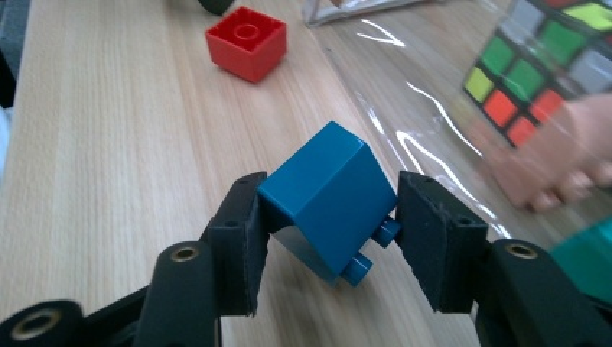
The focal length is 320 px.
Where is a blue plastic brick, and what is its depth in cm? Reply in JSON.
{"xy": [328, 195], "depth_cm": 8.1}
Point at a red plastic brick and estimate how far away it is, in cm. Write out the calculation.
Location: (247, 38)
Edges: (215, 26), (279, 58)
Apparent span = sqrt((279 - 215)**2 + (58 - 26)**2) = 72 px
Physical span ~ 3.8 cm
Distance = focal length * physical span / apparent span = 320 * 3.8 / 72 = 16.9 cm
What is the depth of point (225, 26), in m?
0.170
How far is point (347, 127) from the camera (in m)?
0.161
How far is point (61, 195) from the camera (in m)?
0.137
